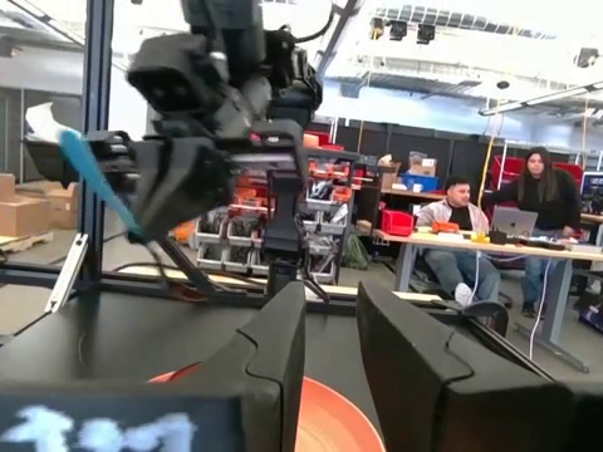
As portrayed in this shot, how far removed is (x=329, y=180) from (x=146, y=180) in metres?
2.164

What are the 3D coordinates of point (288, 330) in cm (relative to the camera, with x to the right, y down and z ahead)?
(-0.2, 1.9, 7.4)

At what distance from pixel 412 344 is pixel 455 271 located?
9.262ft

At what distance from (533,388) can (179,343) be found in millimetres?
592

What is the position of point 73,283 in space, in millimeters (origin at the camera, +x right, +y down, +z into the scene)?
(-401, 101, 695)

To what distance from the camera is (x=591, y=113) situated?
466.9 centimetres

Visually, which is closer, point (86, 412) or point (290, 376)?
point (86, 412)

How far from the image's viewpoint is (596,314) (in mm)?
3317

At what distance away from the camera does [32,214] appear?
3.531 meters

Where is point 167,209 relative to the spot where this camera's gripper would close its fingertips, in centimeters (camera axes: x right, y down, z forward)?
(-9.7, -3.0, 15.9)

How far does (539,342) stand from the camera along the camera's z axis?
9.419 ft

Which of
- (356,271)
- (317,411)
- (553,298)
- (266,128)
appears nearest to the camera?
(266,128)

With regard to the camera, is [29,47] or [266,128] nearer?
[266,128]

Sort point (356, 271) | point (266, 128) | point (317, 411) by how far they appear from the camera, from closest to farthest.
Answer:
point (266, 128), point (317, 411), point (356, 271)

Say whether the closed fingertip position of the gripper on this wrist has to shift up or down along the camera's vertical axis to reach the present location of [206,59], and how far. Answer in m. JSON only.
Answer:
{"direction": "up", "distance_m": 0.132}

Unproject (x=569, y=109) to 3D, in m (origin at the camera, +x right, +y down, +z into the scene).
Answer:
(3.118, -1.351, 4.743)

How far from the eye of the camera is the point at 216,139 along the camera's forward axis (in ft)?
0.965

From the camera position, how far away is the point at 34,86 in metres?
4.648

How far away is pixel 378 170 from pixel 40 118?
13.744ft

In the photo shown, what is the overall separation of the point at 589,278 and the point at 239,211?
317.5 cm

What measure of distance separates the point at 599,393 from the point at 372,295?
6.0 centimetres

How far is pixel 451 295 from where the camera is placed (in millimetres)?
2658

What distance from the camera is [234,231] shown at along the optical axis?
245.2 centimetres

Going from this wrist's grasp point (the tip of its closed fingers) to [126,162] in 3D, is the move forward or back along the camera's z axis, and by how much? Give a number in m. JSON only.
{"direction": "forward", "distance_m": 0.216}

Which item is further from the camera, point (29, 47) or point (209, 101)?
point (29, 47)

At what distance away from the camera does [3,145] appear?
15.197 feet

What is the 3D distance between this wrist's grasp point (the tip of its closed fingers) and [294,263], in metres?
0.684
